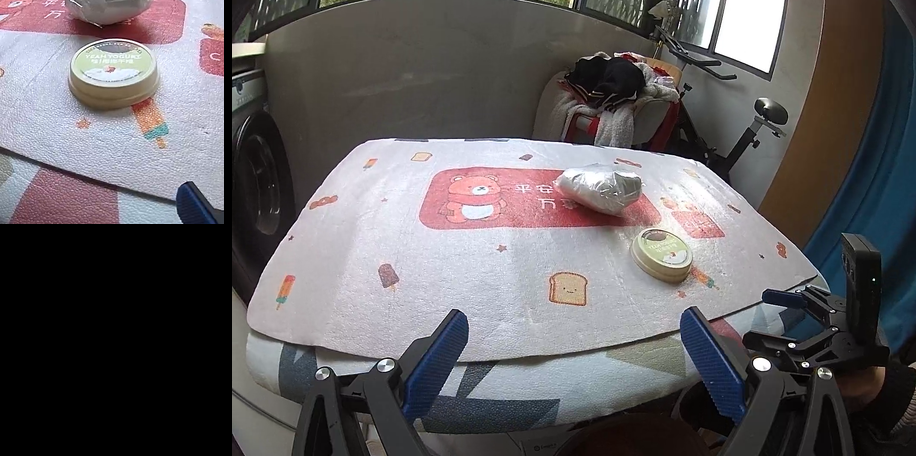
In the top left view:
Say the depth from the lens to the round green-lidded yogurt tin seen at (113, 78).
21.3 cm
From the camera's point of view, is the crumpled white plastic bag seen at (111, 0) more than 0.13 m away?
yes
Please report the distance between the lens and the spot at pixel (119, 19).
29.8 cm
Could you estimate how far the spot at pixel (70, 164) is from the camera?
17.6 cm
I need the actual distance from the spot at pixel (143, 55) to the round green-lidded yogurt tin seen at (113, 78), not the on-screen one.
4.6 cm
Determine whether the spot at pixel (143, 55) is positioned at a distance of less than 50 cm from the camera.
yes
